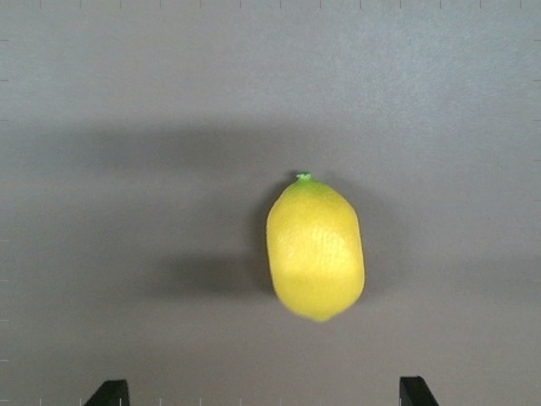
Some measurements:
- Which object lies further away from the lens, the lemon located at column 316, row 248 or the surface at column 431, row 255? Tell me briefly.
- The surface at column 431, row 255 is farther.
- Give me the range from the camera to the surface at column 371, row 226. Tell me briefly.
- Close to 12.3 in.
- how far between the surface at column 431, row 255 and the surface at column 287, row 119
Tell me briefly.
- About 5.4 in, straight-line.
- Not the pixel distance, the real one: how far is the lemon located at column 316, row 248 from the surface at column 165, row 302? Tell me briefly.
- About 5.4 in.
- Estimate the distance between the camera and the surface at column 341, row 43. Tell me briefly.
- 11.4 in from the camera.
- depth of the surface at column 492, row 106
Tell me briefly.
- Somewhere near 11.3 in.
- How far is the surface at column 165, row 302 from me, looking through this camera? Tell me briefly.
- That's 13.4 in.
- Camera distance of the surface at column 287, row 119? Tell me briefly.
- Roughly 11.9 in from the viewpoint.
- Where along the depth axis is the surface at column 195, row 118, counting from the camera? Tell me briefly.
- Approximately 12.2 in.
